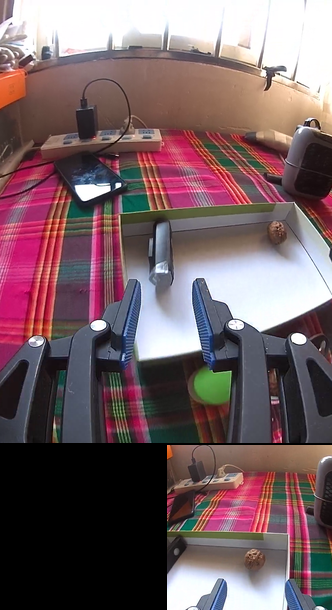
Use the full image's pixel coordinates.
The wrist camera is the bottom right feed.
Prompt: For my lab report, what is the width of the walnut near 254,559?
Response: Approximately 29 mm.

